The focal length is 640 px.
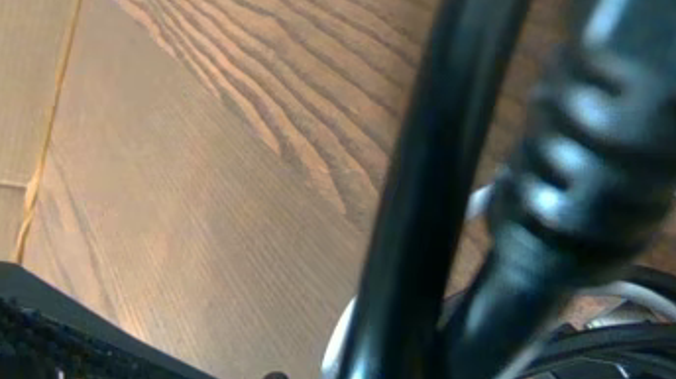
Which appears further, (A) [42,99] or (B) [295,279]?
(A) [42,99]

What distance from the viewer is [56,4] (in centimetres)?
64.4

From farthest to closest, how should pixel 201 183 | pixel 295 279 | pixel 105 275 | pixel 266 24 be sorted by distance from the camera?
1. pixel 105 275
2. pixel 201 183
3. pixel 266 24
4. pixel 295 279

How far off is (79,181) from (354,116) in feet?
1.321

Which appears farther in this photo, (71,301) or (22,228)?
(22,228)

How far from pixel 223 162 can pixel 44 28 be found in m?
0.415

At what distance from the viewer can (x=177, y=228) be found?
38.9cm

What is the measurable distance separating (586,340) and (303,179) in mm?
183

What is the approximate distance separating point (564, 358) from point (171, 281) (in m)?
0.309

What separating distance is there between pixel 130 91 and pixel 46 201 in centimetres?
25.6

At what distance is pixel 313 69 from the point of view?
0.291m

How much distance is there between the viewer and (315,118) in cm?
28.4

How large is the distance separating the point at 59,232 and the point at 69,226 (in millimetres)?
32

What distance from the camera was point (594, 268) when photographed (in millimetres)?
63

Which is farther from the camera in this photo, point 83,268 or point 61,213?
point 61,213

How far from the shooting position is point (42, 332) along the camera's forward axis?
0.142 m

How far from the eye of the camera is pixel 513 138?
0.643 ft

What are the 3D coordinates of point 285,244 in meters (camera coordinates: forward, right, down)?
(0.292, -0.024, 0.025)

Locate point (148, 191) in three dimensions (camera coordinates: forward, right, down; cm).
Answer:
(43.5, -13.2, 0.1)

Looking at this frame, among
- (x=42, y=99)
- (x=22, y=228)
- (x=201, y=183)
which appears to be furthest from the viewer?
(x=22, y=228)

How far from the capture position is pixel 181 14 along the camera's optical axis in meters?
0.425

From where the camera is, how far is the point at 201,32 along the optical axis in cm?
39.4

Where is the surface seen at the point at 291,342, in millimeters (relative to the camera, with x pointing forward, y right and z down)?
(279, -21, 67)
